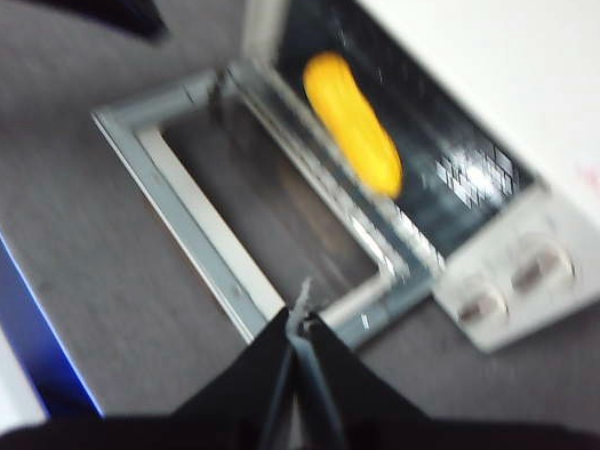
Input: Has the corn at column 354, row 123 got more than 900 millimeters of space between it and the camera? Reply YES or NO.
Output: NO
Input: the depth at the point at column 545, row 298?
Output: 34.1 centimeters
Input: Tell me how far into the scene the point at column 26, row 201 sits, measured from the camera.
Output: 44.3 centimeters
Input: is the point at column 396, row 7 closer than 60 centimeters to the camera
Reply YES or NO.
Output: YES
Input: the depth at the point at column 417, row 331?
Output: 45.8 centimeters
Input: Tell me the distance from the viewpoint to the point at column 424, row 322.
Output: 46.3 centimeters
